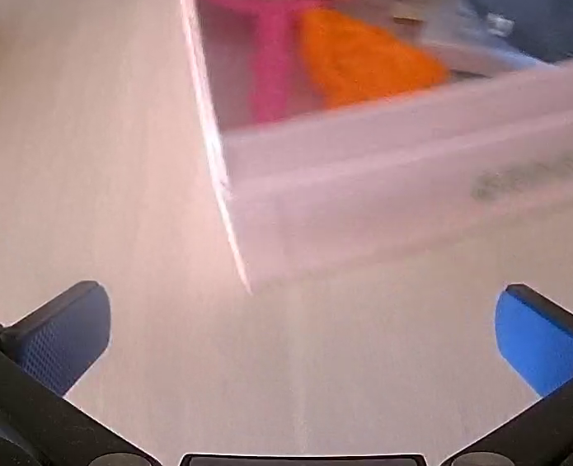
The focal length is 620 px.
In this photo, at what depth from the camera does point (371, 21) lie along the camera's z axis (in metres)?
0.237

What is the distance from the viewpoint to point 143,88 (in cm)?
26.2

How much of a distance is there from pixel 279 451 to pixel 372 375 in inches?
1.41

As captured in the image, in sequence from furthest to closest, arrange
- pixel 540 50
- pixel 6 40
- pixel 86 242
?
pixel 6 40 > pixel 86 242 > pixel 540 50

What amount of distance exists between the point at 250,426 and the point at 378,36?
0.148 m

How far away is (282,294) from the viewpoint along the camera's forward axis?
7.88 inches

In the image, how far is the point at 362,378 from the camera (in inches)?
7.17

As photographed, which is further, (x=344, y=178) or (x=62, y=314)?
(x=344, y=178)

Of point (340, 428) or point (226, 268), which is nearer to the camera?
point (340, 428)

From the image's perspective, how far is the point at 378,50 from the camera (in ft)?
0.736

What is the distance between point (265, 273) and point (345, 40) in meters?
0.094

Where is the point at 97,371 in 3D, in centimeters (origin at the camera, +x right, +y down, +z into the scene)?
(-6.0, 4.6, 18.9)

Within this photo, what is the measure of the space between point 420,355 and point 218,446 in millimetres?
66

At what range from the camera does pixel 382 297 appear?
197 mm

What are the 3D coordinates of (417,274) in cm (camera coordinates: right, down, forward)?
(4.3, 1.4, 20.0)

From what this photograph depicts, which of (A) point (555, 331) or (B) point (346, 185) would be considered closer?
(A) point (555, 331)

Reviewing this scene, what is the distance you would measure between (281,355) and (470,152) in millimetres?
83

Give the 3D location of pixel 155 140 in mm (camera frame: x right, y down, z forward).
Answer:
(-53, -37, 244)

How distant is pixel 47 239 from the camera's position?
0.219 metres

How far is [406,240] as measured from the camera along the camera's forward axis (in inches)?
7.68

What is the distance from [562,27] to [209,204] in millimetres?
138

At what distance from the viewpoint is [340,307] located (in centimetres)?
19.6

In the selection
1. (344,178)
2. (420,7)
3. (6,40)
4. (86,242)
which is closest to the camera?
(344,178)
